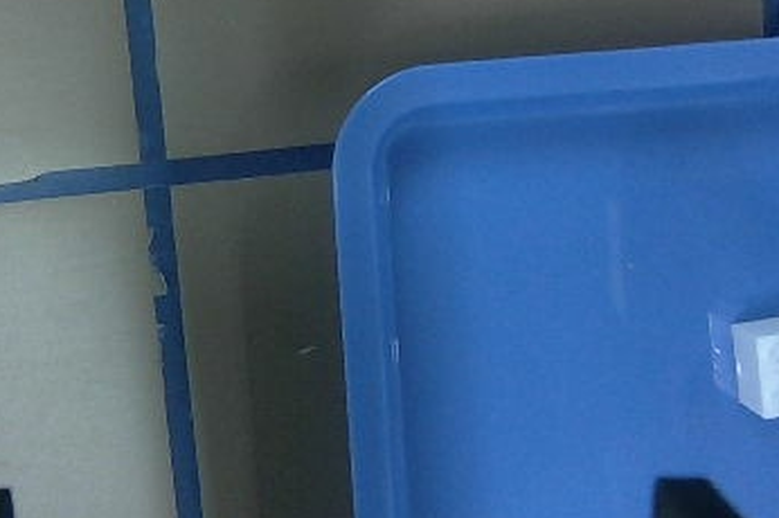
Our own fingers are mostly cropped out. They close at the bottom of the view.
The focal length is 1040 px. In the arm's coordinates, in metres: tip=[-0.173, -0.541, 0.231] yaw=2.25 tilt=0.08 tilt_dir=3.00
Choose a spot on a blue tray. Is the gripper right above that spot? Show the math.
Blue tray: at (561, 224)
Where the gripper would land: (247, 248)
Error right in the image ≈ 0.120 m
Error up in the image ≈ 0.006 m
Image right, in the arm's axes = (cos(yaw), sin(yaw)) = (cos(2.25), sin(2.25)) = (-0.628, 0.778)
Image up, in the arm's axes = (-sin(yaw), cos(yaw)) = (-0.778, -0.628)
Move = error right × image right + error up × image up = 0.120 × (-0.628, 0.778) + 0.006 × (-0.778, -0.628) = (-0.080, 0.090) m
New position = tip + move = (-0.173, -0.541) + (-0.080, 0.090) = (-0.253, -0.451) m
Length of the move = √((-0.080)² + 0.090²) = 0.120 m
Lined up (within 0.02 m)? 0.120 ≥ 0.02, so no
